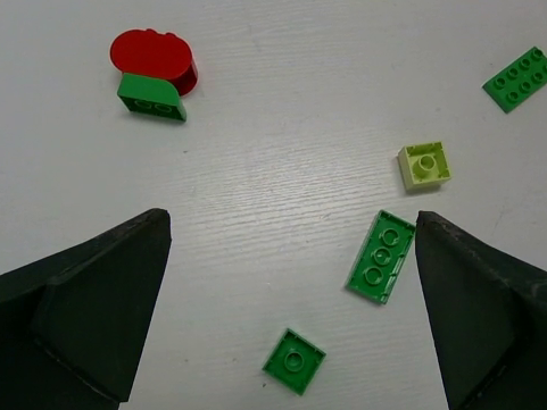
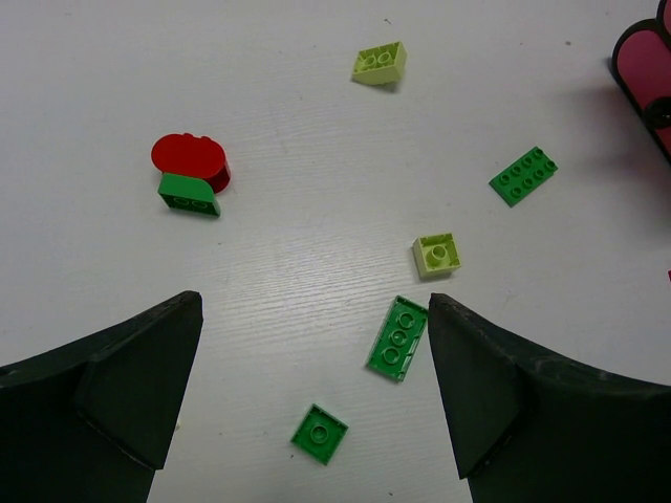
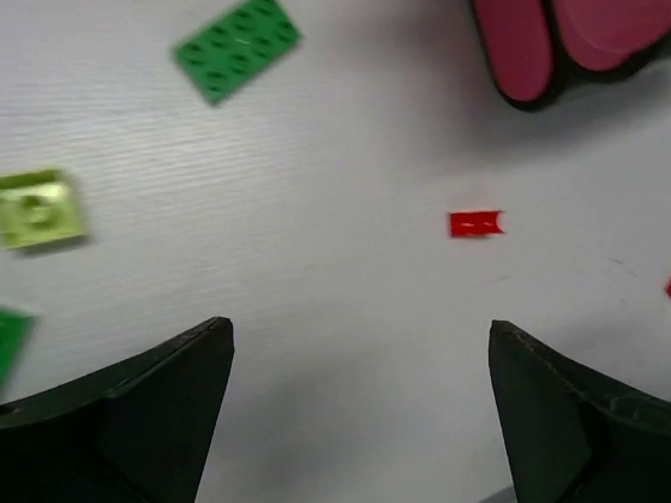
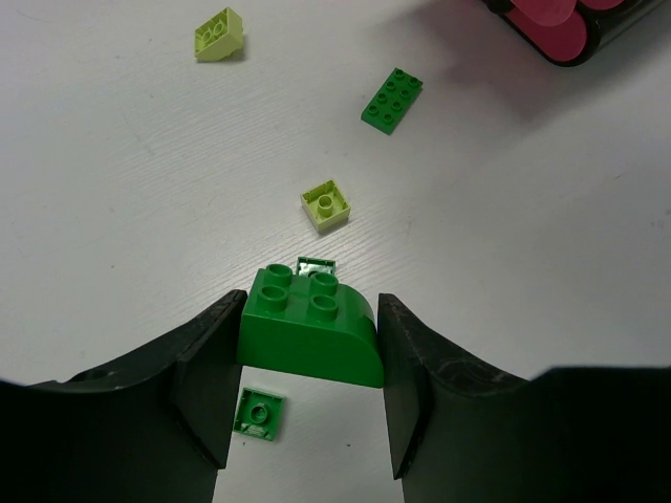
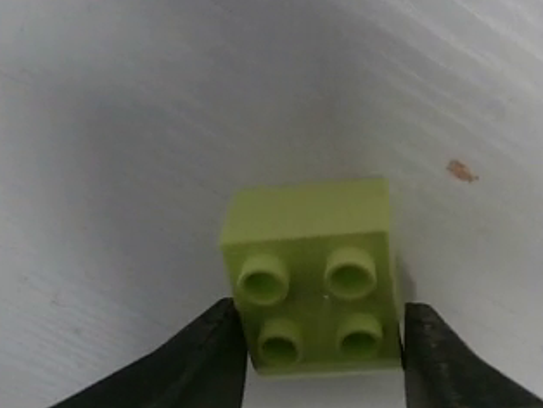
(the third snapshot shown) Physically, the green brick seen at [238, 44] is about 2.6 inches in length.
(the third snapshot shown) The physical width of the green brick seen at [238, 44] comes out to 1.4 inches.
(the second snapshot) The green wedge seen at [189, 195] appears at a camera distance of 13.5 inches.
